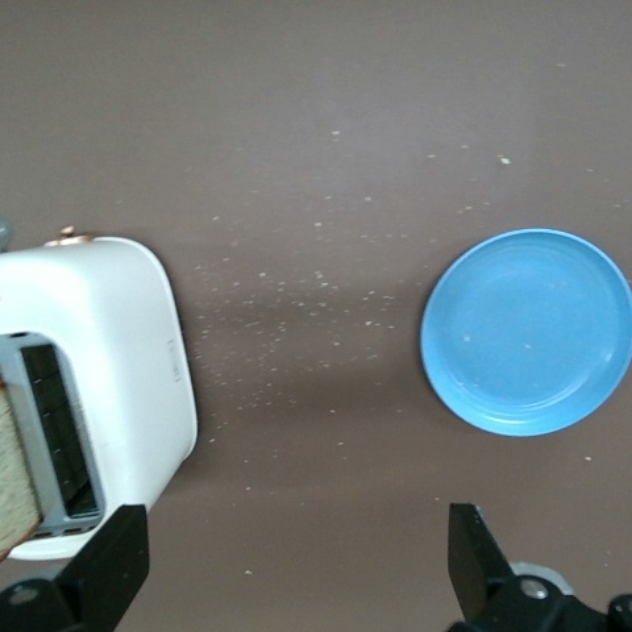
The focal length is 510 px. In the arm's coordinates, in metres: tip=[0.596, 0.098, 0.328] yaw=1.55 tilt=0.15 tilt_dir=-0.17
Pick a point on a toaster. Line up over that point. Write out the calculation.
Toaster: pixel (52, 390)
Spot straight below the gripper: (328, 306)
Offset right in the image ~ -0.195 m
Offset up in the image ~ -0.030 m
Image right, in the arm's axes = (cos(yaw), sin(yaw)) = (cos(1.55), sin(1.55)) = (0.021, 1.000)
Image up, in the arm's axes = (-sin(yaw), cos(yaw)) = (-1.000, 0.021)
Move = offset right * image right + offset up * image up = -0.195 * (0.021, 1.000) + (-0.030) * (-1.000, 0.021) = (0.026, -0.196) m
New position = tip + move = (0.596, 0.098) + (0.026, -0.196) = (0.622, -0.098) m
Length of the move = sqrt(0.026**2 + (-0.196)**2) = 0.198 m
Lined up already (within 0.02 m)? 0.198 >= 0.02, so no
